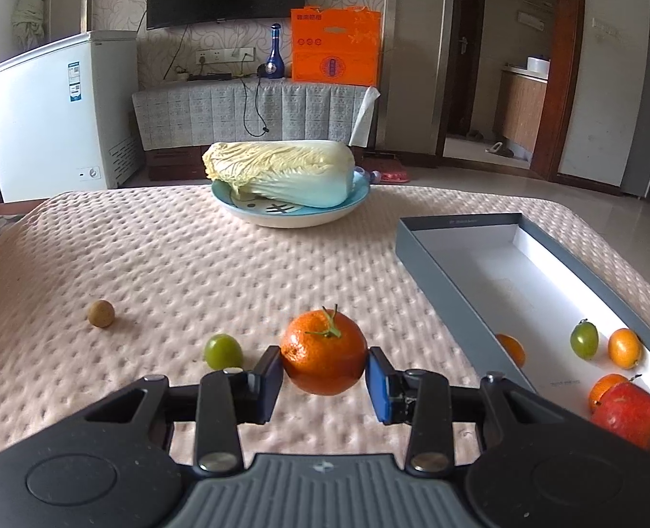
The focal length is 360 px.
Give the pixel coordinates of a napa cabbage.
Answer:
(283, 174)

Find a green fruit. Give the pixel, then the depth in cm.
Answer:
[223, 351], 22.6 cm

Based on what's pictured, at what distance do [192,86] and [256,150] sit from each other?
1459mm

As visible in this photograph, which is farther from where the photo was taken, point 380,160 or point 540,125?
point 540,125

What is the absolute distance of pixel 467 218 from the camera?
14.77 inches

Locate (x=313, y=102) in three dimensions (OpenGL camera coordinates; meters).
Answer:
(-0.053, 0.762, -1.578)

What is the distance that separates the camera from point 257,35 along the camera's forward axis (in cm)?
172.0

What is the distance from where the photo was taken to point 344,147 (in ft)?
1.399

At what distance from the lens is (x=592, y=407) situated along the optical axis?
195 mm

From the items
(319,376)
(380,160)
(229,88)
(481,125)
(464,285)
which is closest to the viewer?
(319,376)

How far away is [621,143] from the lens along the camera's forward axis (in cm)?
205.1

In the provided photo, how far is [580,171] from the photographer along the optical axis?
2.224 m

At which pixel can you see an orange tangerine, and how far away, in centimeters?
(325,352), 13.4 centimeters

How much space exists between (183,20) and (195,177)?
0.955 metres

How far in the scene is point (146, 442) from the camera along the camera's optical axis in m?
0.061

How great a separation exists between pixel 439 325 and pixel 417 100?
200.9 centimetres

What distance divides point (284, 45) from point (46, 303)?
6.269 ft

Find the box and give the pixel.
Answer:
[451,278]

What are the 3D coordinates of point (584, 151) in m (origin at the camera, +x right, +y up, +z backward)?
(1.989, 0.872, -2.121)

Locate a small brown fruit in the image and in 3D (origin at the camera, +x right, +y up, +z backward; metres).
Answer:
[101, 314], at (-0.186, -0.041, -0.255)

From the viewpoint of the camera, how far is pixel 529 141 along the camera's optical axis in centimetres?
261.7

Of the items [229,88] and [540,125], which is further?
[540,125]

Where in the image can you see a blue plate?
[249, 208]
